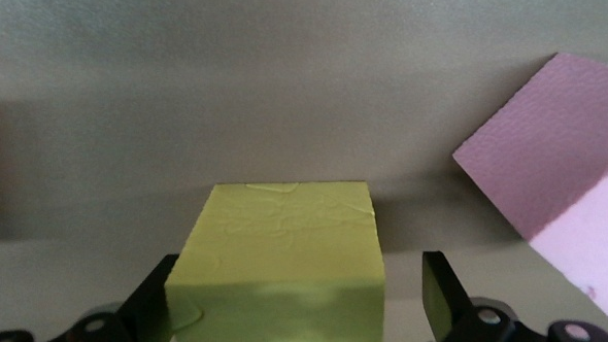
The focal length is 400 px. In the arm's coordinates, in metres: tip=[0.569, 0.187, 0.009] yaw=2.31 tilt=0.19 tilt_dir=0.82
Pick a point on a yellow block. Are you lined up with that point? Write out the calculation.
Yellow block: at (278, 275)
Spot straight below the gripper: (307, 238)
Error right in the image: about -0.005 m
Error up in the image: about 0.027 m (measured in the arm's xy plane; from this camera angle, the point appears below the landing spot)
Image right, in the arm's axes = (cos(yaw), sin(yaw)) = (cos(2.31), sin(2.31)) = (-0.674, 0.739)
Image up, in the arm's axes = (-sin(yaw), cos(yaw)) = (-0.739, -0.674)
Move = error right * image right + error up * image up = -0.005 * (-0.674, 0.739) + 0.027 * (-0.739, -0.674) = (-0.017, -0.022) m
Goal = tip + move = (0.569, 0.187) + (-0.017, -0.022) = (0.552, 0.165) m
Distance to move = sqrt((-0.017)^2 + (-0.022)^2) = 0.028 m
Lined up (within 0.02 m)? 0.028 >= 0.02, so no
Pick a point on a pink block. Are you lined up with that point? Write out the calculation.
Pink block: at (564, 160)
Spot straight below the gripper: (307, 238)
Error right in the image: about 0.080 m
Error up in the image: about 0.055 m
Image right, in the arm's axes = (cos(yaw), sin(yaw)) = (cos(2.31), sin(2.31)) = (-0.674, 0.739)
Image up, in the arm's axes = (-sin(yaw), cos(yaw)) = (-0.739, -0.674)
Move = error right * image right + error up * image up = 0.080 * (-0.674, 0.739) + 0.055 * (-0.739, -0.674) = (-0.095, 0.022) m
Goal = tip + move = (0.569, 0.187) + (-0.095, 0.022) = (0.474, 0.209) m
Distance to move = sqrt((-0.095)^2 + 0.022^2) = 0.098 m
Lined up (within 0.02 m)? 0.098 >= 0.02, so no
